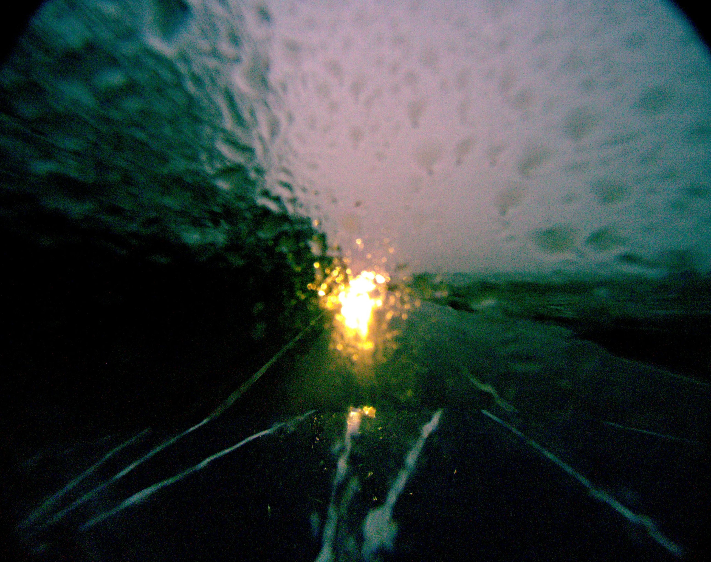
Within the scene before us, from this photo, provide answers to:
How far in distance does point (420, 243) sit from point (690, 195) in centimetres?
994

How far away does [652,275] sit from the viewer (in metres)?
7.83

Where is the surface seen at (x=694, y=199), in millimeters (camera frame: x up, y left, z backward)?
(2339, -9417, -6965)

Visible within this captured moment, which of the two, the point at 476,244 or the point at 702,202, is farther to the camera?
the point at 702,202

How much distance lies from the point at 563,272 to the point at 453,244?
959mm

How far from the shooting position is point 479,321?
10648mm

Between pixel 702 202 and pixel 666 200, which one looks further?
pixel 666 200

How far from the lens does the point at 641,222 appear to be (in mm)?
7885

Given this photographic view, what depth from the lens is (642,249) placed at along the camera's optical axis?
791 cm

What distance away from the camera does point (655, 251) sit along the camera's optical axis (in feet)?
25.4

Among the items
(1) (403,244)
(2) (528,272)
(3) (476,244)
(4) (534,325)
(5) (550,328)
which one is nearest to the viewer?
(2) (528,272)

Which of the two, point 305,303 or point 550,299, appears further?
point 550,299

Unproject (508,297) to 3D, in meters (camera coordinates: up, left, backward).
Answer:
(-1.99, -21.55, -35.51)

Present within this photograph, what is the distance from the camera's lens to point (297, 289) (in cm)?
3035

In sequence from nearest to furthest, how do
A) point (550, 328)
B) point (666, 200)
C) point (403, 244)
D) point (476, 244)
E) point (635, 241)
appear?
point (476, 244)
point (403, 244)
point (666, 200)
point (635, 241)
point (550, 328)

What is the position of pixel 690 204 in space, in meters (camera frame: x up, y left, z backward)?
(2.25, -9.43, -7.07)

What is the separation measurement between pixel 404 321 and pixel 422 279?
7919 mm

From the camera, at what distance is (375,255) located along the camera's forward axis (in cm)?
285

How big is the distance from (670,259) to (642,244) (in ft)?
2.53

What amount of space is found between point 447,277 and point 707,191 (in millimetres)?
9832

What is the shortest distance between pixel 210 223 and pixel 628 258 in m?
15.9

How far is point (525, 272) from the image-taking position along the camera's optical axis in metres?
2.04

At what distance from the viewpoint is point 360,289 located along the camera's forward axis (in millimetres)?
29263
